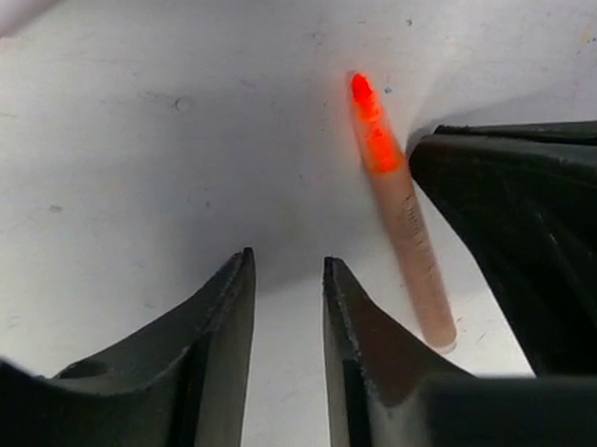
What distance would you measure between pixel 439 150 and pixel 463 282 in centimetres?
6.9

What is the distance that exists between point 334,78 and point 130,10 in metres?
0.05

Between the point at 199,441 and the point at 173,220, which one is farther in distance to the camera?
the point at 173,220

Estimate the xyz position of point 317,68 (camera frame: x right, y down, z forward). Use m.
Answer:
(0.004, -0.037, 0.132)

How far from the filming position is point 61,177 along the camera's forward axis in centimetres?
12.3

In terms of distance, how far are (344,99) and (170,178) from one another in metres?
0.05

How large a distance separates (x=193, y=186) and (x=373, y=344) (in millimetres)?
67

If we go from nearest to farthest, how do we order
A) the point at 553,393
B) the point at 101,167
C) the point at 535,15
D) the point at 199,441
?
the point at 553,393, the point at 199,441, the point at 101,167, the point at 535,15

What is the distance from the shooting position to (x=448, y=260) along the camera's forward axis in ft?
0.60

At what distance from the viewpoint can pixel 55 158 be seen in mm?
121

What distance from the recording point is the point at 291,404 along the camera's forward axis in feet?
0.63

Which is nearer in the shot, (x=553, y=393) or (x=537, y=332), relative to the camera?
(x=553, y=393)

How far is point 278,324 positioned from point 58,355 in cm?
6.1

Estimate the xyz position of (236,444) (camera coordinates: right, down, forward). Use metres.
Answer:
(-0.014, 0.050, 0.129)

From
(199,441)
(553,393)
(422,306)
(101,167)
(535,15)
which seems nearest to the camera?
(553,393)

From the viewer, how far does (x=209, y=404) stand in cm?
9.0

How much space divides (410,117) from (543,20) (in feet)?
0.15

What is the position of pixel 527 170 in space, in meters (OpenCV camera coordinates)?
(0.048, -0.011, 0.116)

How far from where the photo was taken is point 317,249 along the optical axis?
161mm

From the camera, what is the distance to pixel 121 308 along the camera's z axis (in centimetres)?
14.6

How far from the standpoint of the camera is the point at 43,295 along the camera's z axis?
13.7 centimetres

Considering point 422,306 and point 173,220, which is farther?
point 422,306

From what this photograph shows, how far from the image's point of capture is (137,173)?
129 mm
